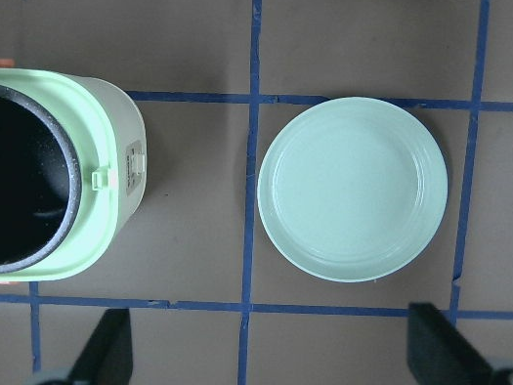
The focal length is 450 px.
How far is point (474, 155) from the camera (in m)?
0.49
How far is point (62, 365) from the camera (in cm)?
53.6
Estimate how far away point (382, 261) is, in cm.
49.8
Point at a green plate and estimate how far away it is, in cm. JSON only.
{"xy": [353, 187], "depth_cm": 49.4}
